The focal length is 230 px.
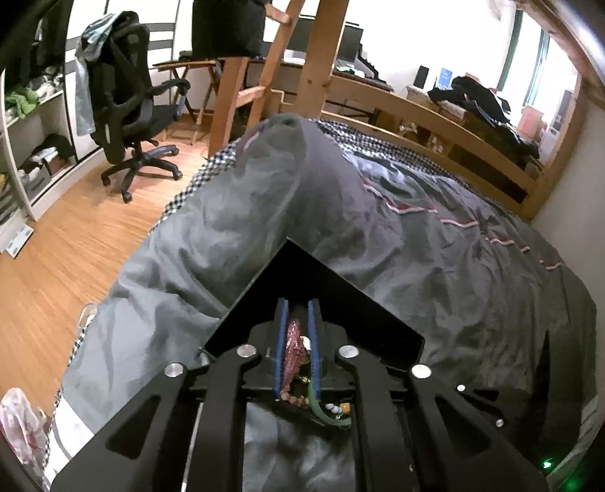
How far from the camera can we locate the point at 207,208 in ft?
0.656

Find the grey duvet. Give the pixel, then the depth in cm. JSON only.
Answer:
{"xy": [415, 227], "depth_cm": 38.9}

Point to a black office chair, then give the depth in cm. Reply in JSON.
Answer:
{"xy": [129, 110], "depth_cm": 74.5}

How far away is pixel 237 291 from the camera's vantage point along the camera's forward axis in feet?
0.685

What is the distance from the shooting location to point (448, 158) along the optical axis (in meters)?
0.702

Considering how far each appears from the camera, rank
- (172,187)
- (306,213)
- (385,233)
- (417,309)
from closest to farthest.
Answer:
1. (306,213)
2. (417,309)
3. (385,233)
4. (172,187)

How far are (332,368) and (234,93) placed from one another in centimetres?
57.2

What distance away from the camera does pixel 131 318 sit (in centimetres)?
15.2

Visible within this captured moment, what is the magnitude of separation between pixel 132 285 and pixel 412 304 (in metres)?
0.319

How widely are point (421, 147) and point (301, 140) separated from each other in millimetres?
690

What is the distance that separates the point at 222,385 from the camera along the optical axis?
0.061 meters

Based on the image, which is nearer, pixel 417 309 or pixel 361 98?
pixel 417 309

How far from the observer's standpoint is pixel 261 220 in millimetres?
206

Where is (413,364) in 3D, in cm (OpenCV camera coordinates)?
(10.9, 10.9, 18.9)

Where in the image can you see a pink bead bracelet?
[295,341]

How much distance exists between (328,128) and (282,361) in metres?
0.771

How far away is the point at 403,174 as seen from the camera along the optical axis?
0.507 metres

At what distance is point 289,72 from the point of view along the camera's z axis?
4.938 ft

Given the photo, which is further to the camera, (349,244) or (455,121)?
(455,121)

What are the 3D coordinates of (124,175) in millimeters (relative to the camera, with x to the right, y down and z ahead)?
(-1205, -522, 1199)
